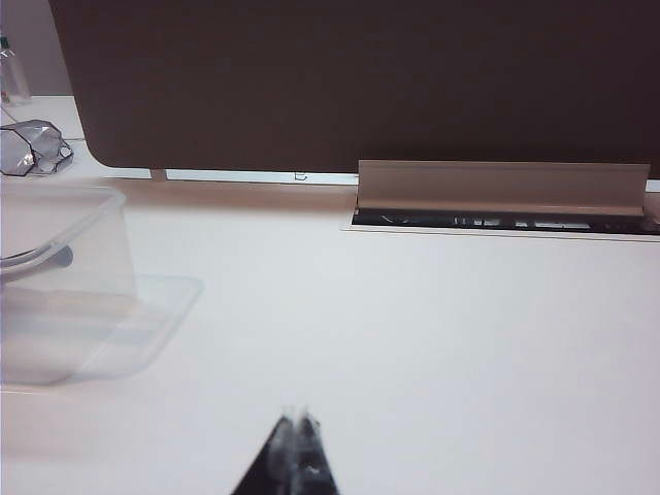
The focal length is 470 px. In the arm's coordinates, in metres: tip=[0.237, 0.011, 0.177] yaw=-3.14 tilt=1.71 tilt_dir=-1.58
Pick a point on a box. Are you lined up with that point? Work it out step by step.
Box: pixel (62, 289)
Going straight down, the gripper lands: below the picture
Offset right in the picture ≈ -0.205 m
Offset up in the picture ≈ 0.231 m
Picture right, in the arm's axes = (cos(yaw), sin(yaw)) = (cos(-3.14), sin(-3.14)) = (-1.000, -0.002)
Picture up, in the arm's axes = (-sin(yaw), cos(yaw)) = (0.002, -1.000)
Move = offset right × picture right + offset up × picture up = -0.205 × (-1.000, -0.002) + 0.231 × (0.002, -1.000) = (0.205, -0.231) m
Target = tip + move = (0.237, 0.011) + (0.205, -0.231) = (0.442, -0.220) m
Length of the move = √(0.205² + (-0.231)²) = 0.309 m
Lined up (within 0.02 m)? 0.309 ≥ 0.02, so no
